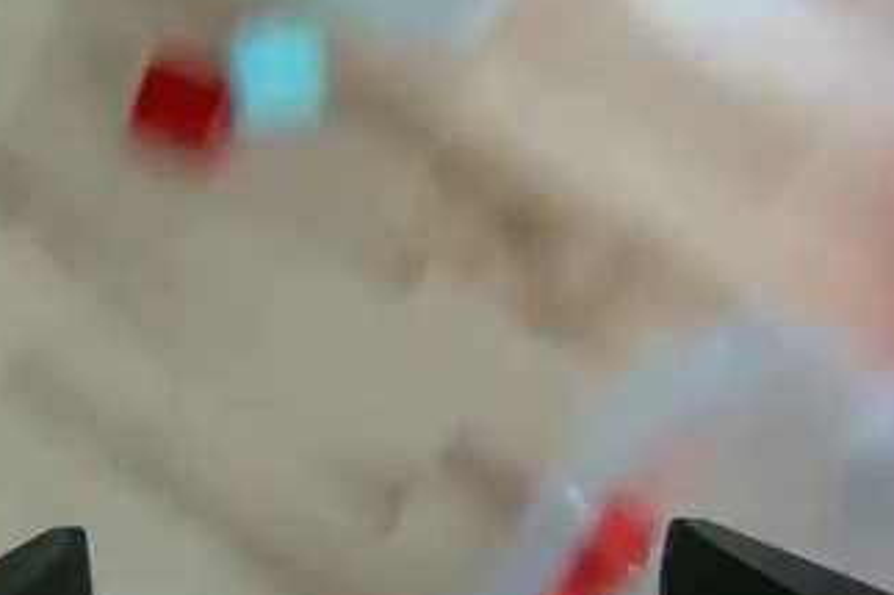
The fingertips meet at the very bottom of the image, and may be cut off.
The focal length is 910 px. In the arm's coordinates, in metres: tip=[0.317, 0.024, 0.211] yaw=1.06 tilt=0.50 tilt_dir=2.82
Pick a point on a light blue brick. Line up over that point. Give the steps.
Light blue brick: pixel (278, 67)
Where the gripper would land: (405, 551)
Error right in the picture ≈ -0.045 m
Error up in the picture ≈ 0.178 m
Picture right, in the arm's axes = (cos(yaw), sin(yaw)) = (cos(1.06), sin(1.06)) = (0.489, 0.872)
Picture up, in the arm's axes = (-sin(yaw), cos(yaw)) = (-0.872, 0.489)
Move = error right · picture right + error up · picture up = -0.045 · (0.489, 0.872) + 0.178 · (-0.872, 0.489) = (-0.177, 0.048) m
New position = tip + move = (0.317, 0.024) + (-0.177, 0.048) = (0.140, 0.072) m
Distance to move = √((-0.177)² + 0.048²) = 0.183 m
Lined up already (within 0.02 m)? 0.183 ≥ 0.02, so no
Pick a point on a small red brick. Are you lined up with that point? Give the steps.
Small red brick: pixel (181, 103)
Where the gripper would land: (405, 551)
Error right in the picture ≈ -0.081 m
Error up in the picture ≈ 0.165 m
Picture right, in the arm's axes = (cos(yaw), sin(yaw)) = (cos(1.06), sin(1.06)) = (0.489, 0.872)
Picture up, in the arm's axes = (-sin(yaw), cos(yaw)) = (-0.872, 0.489)
Move = error right · picture right + error up · picture up = -0.081 · (0.489, 0.872) + 0.165 · (-0.872, 0.489) = (-0.183, 0.010) m
New position = tip + move = (0.317, 0.024) + (-0.183, 0.010) = (0.134, 0.034) m
Distance to move = √((-0.183)² + 0.010²) = 0.183 m
Lined up (within 0.02 m)? 0.183 ≥ 0.02, so no
